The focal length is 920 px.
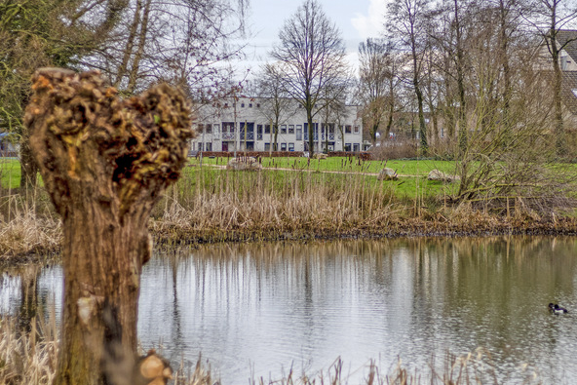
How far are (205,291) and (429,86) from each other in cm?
3186

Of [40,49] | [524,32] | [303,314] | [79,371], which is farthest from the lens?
[524,32]

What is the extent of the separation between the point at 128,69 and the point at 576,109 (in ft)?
119

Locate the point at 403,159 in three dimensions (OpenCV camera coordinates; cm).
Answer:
(591, -171, 4709)

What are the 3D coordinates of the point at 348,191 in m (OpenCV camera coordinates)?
(1.81, -0.03, 27.64)

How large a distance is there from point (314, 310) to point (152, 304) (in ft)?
9.38

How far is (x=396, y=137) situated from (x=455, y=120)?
26.3 metres

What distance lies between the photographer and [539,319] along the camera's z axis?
14280 mm

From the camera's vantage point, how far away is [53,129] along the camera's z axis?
7.09 metres

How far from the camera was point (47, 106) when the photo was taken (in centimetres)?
711

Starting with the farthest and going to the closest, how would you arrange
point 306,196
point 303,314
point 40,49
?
1. point 306,196
2. point 40,49
3. point 303,314

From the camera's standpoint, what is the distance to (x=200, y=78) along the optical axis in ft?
71.5

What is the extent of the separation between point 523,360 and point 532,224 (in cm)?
1683

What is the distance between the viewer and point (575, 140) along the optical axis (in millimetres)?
36252

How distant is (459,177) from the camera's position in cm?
2864

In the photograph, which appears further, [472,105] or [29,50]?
[472,105]

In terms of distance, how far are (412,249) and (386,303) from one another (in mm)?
8287

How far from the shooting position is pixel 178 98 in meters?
7.44

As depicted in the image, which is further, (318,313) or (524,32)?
(524,32)

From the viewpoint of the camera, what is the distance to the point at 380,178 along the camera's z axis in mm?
29815

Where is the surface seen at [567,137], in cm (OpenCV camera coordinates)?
(971, -190, 3123)

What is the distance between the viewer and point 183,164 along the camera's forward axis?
7.61 meters

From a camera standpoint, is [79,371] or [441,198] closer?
[79,371]
